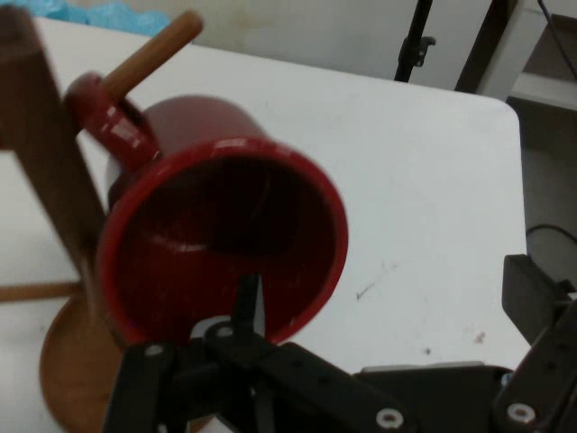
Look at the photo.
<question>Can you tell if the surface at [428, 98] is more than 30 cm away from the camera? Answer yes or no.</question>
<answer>yes</answer>
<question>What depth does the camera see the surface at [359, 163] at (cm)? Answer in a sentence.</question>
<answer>The depth of the surface at [359, 163] is 54.8 cm.</answer>
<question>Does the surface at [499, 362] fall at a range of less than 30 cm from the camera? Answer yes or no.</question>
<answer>no</answer>
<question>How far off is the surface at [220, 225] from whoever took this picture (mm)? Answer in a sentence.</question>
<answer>The camera is separated from the surface at [220, 225] by 296 mm.</answer>
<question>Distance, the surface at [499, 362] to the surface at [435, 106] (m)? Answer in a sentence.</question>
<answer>The surface at [499, 362] and the surface at [435, 106] sit about 0.283 m from each other.</answer>
